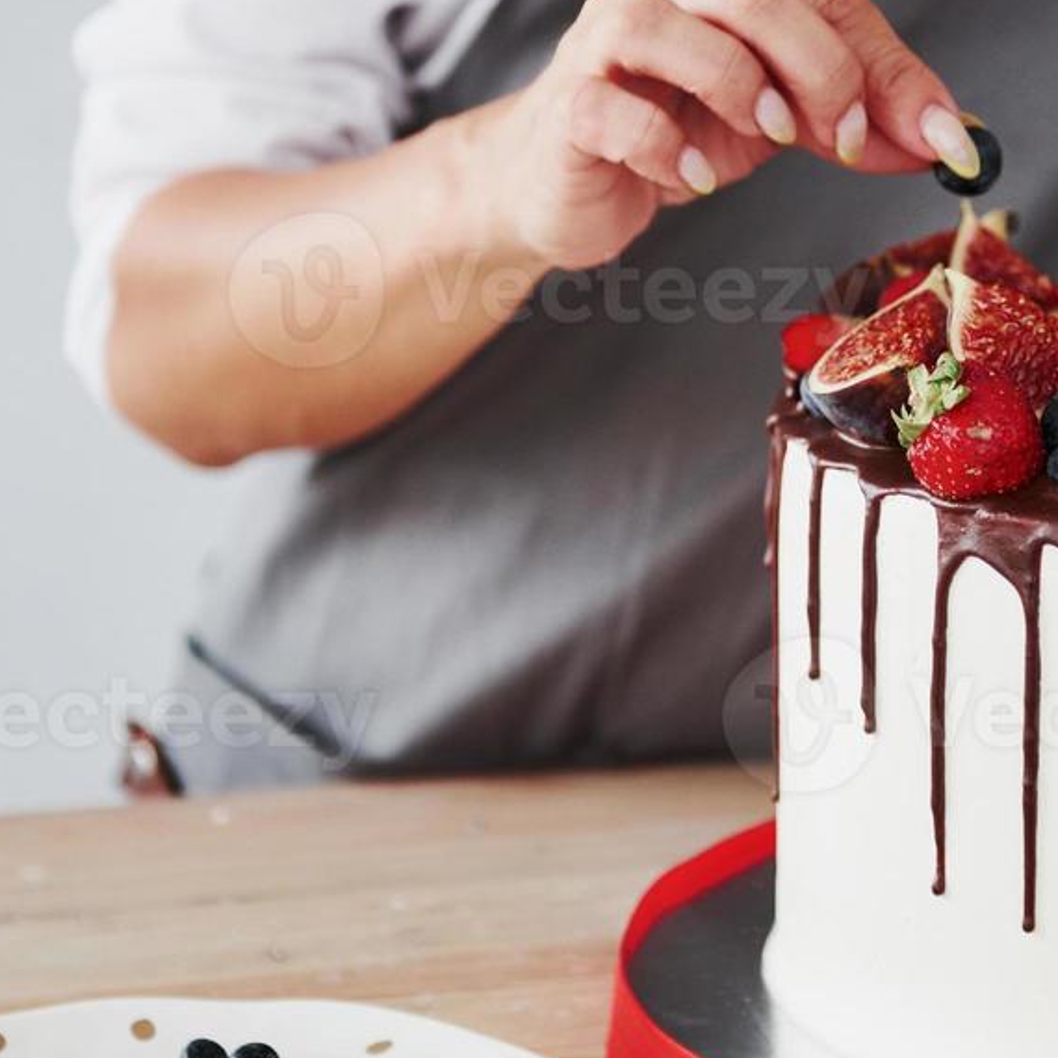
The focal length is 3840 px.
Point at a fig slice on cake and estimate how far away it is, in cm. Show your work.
Pixel: (880, 362)
Opposite edges: (830, 425), (945, 271)
Span in the image = √((945 - 830)² + (425 - 271)²) = 192 px
Physical span ≈ 4.3 cm
Depth = focal length · physical span / span in the image = 3840 · 4.3 / 192 = 86.0 cm
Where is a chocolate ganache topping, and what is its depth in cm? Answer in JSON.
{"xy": [1019, 565], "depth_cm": 82.1}
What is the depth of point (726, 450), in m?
1.135
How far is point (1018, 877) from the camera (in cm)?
84.3
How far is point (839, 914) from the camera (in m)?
0.881
